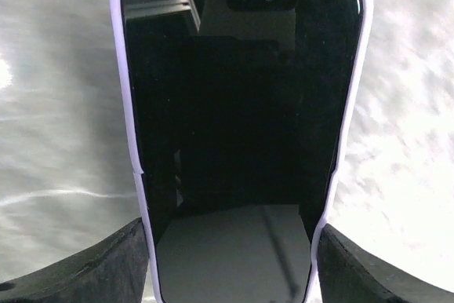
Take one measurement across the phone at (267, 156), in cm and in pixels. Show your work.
True size ≈ 7.5 cm
Endpoints: (131, 156), (342, 156)
Size in the image = 342 - 131 = 211 px
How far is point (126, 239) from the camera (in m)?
0.12
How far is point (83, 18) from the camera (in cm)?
12.8
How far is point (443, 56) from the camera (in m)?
0.20
